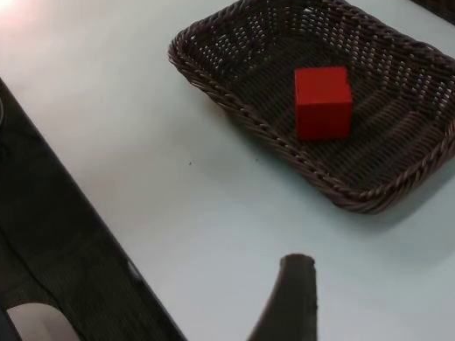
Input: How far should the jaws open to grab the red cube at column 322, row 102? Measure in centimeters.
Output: The red cube at column 322, row 102: about 5.0 centimeters.
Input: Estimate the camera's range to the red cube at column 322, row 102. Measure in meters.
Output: It's about 0.475 meters away.
